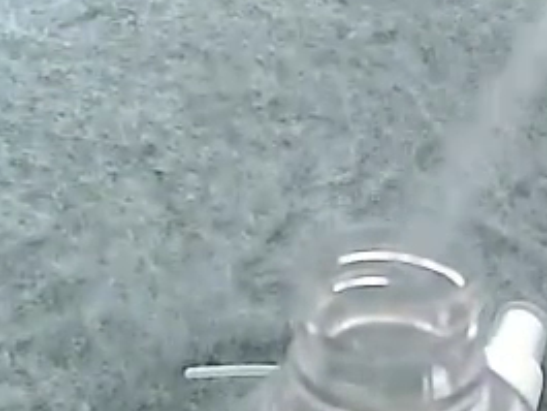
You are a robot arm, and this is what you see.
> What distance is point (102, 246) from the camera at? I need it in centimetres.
~27.4 centimetres.
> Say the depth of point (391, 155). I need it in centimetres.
~30.3 centimetres.
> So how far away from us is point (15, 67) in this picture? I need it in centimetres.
~31.1 centimetres.
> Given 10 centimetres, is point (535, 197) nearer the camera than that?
No.
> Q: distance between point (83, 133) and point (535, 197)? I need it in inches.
~5.7 inches.
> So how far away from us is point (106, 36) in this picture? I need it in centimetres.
~32.3 centimetres.
